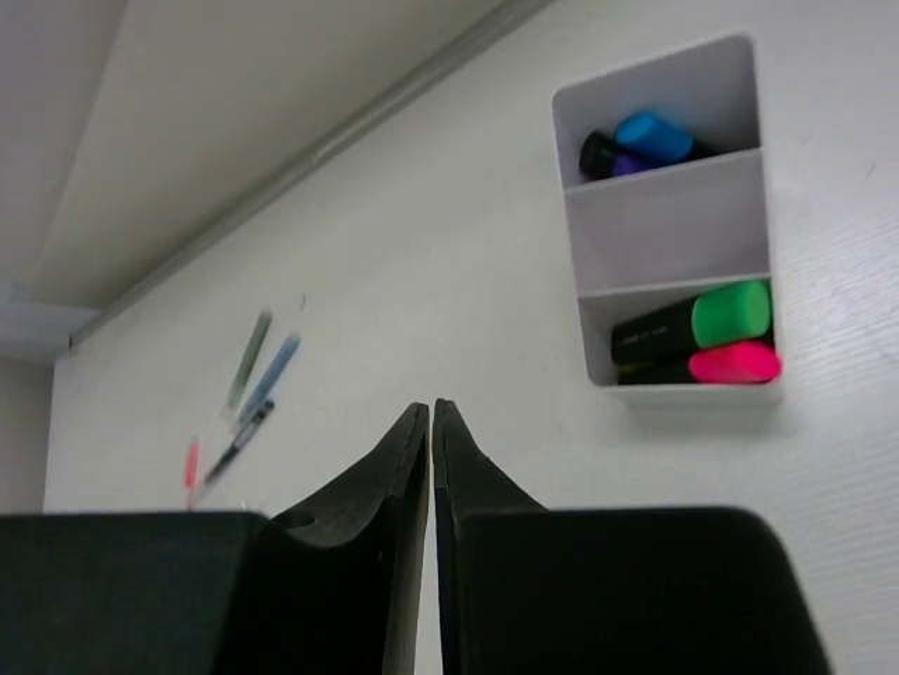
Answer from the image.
Comparing the pale white compartmented box @ (x=666, y=235) with the green-capped highlighter @ (x=728, y=315), the nearer to the camera is the green-capped highlighter.
A grasp on the green-capped highlighter @ (x=728, y=315) requires a jaw opening of about 2.5 cm.
